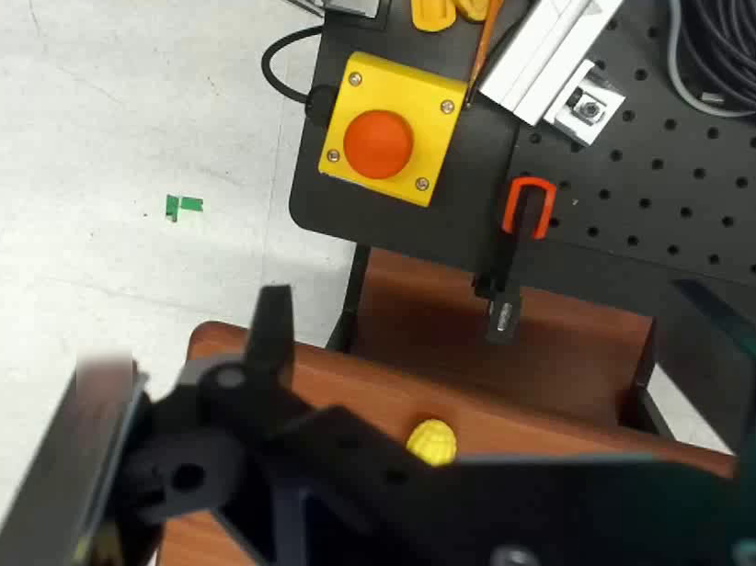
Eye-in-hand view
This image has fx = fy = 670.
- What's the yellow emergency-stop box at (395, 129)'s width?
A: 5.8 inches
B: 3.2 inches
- B
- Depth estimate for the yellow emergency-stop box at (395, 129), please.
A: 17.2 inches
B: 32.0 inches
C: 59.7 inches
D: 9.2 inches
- A
